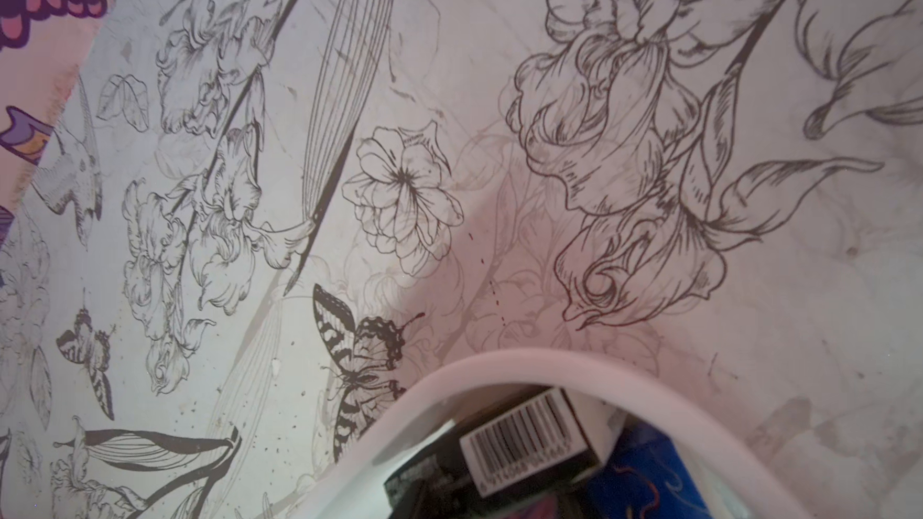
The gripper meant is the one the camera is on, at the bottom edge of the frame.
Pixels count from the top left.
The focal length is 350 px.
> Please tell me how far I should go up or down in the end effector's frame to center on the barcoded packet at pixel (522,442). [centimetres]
up 1.9 centimeters
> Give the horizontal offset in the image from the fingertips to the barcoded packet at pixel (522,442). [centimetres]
right 0.6 centimeters
